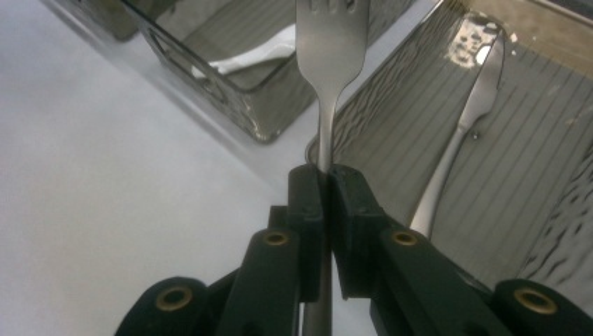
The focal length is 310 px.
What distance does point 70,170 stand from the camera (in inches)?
10.20

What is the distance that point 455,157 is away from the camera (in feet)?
0.79

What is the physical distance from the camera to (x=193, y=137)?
0.26 metres

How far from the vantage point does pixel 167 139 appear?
26.5 cm

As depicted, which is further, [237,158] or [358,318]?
[237,158]

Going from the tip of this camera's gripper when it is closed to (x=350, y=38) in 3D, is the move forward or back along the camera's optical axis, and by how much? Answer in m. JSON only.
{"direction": "back", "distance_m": 0.018}

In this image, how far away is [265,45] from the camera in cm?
28.0

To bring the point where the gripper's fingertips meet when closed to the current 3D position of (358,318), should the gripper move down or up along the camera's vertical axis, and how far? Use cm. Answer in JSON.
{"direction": "down", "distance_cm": 9.5}

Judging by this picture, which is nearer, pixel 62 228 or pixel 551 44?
pixel 62 228

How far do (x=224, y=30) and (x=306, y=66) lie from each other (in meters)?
0.25

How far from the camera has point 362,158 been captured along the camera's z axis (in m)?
0.25

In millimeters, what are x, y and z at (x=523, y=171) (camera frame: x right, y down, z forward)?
(177, 3, 235)

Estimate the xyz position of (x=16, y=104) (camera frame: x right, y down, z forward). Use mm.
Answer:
(-267, -61, 288)

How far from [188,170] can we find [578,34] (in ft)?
1.14

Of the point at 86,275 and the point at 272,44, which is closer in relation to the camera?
the point at 86,275

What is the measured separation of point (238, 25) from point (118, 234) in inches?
8.75

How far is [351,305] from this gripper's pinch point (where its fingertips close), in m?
0.13

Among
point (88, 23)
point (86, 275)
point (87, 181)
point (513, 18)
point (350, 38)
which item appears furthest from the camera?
point (88, 23)

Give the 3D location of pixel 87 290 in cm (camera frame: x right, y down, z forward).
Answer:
(-15.3, 9.0, 22.1)

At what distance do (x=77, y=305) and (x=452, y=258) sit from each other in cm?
27.1

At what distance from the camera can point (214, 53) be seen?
0.966ft

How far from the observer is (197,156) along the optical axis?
0.843 ft

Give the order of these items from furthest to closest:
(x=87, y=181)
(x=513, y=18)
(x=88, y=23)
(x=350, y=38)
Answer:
(x=88, y=23), (x=513, y=18), (x=87, y=181), (x=350, y=38)

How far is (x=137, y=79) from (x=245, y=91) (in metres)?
0.17

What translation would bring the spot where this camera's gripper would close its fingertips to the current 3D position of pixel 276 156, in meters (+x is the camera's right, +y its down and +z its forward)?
(-0.025, -0.016, 0.140)

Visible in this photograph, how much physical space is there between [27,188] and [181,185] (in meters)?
0.13

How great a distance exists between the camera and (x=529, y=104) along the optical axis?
10.11 inches
